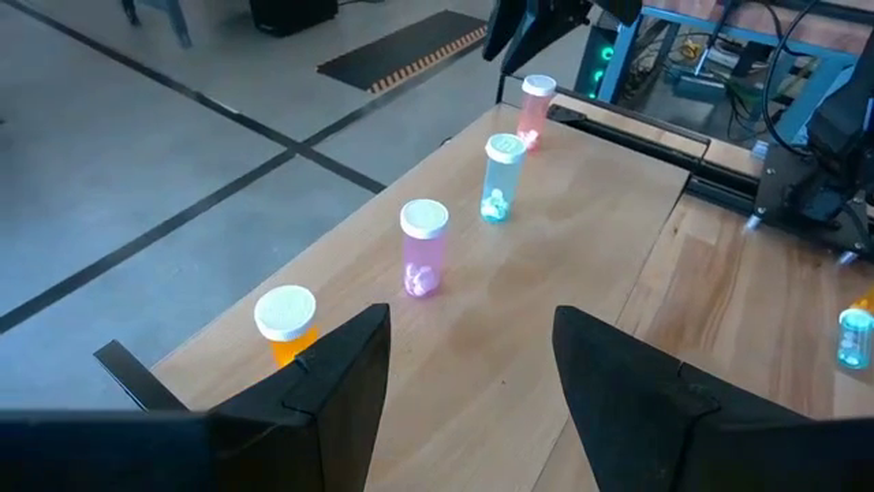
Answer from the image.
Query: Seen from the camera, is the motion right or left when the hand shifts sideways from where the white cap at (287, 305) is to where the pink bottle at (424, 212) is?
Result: Right
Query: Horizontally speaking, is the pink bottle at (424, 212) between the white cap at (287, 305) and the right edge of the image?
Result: Yes
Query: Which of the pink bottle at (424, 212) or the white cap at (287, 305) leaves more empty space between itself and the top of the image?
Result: The white cap
